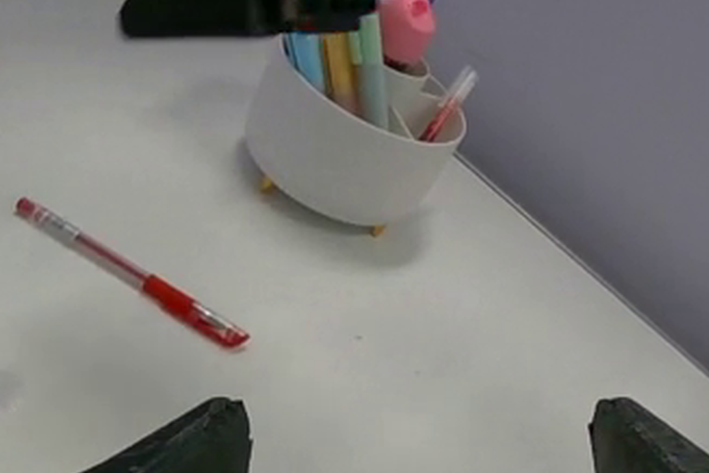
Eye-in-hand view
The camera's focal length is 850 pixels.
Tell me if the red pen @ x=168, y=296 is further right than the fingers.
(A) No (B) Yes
(A) No
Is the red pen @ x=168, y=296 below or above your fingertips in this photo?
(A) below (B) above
(B) above
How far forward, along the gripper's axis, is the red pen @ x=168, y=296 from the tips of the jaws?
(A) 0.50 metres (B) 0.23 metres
(B) 0.23 metres
